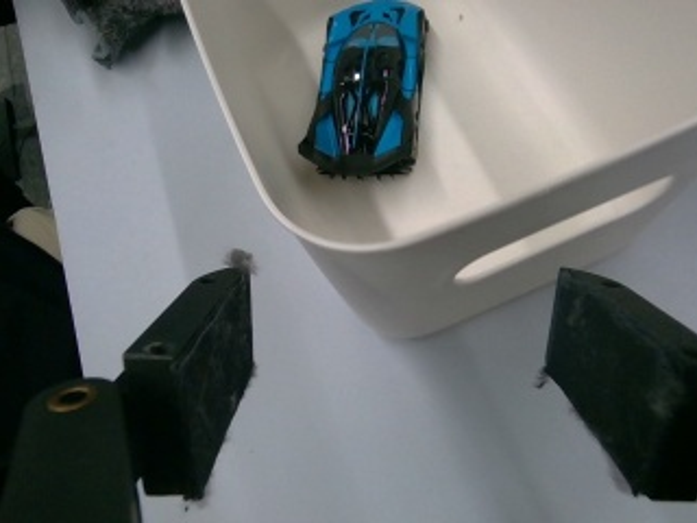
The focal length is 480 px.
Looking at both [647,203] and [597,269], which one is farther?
[597,269]

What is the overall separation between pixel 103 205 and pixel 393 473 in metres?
0.264

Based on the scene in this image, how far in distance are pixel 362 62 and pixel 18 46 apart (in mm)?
1630

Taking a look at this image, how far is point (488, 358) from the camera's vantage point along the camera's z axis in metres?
0.251

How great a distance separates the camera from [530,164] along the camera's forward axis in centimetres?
28.5

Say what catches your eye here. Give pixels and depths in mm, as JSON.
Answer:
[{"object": "blue toy car", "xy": [367, 88], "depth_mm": 286}]

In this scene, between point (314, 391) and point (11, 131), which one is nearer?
point (314, 391)

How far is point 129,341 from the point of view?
294 mm

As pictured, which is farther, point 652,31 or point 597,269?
point 597,269

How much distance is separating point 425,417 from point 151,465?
0.645ft

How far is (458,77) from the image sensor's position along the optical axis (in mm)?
320

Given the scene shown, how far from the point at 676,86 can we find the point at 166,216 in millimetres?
299

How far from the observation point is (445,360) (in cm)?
25.5

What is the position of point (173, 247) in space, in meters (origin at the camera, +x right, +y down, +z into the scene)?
(-0.115, -0.009, 0.313)

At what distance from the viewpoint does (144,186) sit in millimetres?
336

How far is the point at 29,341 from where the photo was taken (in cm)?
36.4

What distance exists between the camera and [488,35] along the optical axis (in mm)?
327

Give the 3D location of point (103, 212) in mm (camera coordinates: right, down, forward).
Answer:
(-172, -35, 334)
